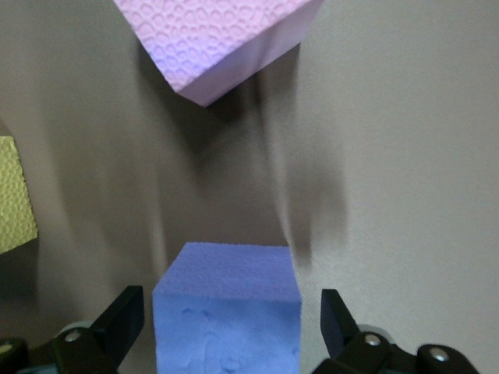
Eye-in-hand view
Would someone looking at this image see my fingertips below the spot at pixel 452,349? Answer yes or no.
no
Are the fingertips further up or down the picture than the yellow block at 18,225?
down
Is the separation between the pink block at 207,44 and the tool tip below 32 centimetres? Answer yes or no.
yes
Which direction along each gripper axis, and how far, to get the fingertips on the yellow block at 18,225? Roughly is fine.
12 centimetres left / 4 centimetres up / 0 centimetres forward
